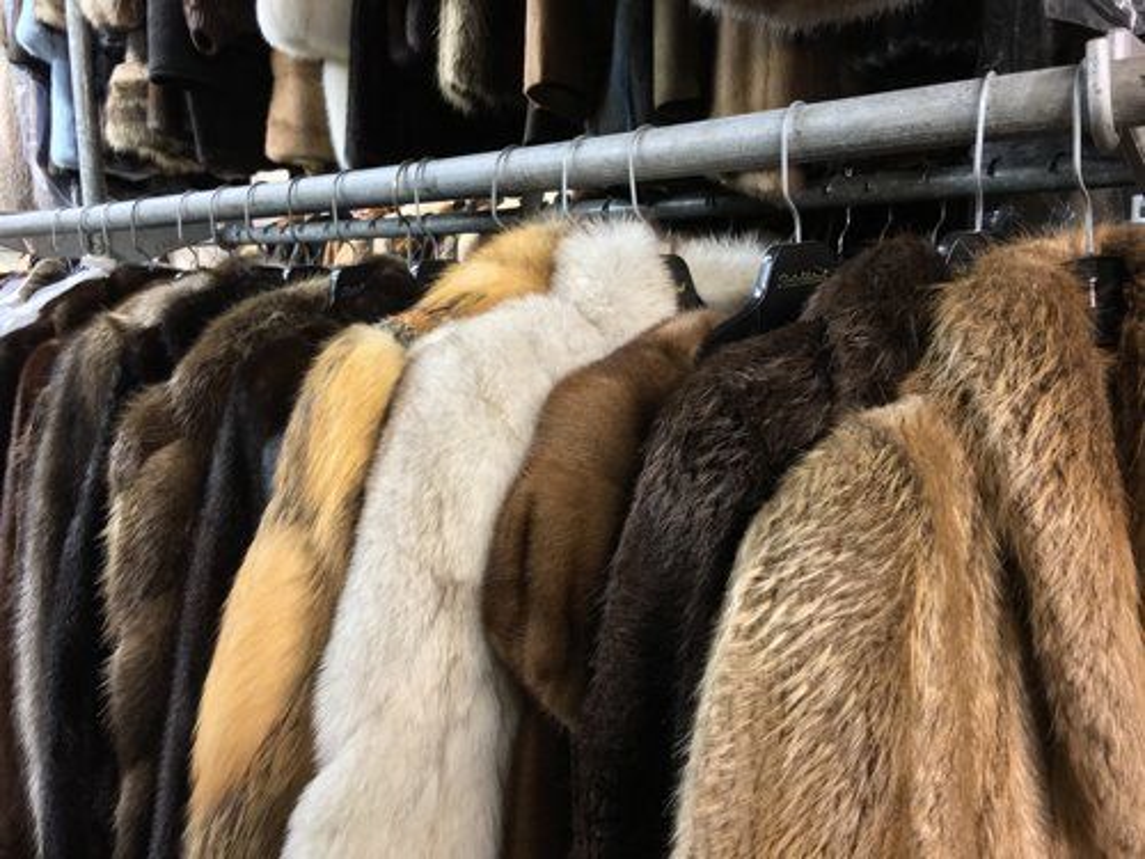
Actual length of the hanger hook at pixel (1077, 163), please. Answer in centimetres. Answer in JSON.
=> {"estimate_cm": 9.5}
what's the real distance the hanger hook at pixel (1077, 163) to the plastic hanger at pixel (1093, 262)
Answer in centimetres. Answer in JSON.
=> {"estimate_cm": 5.0}
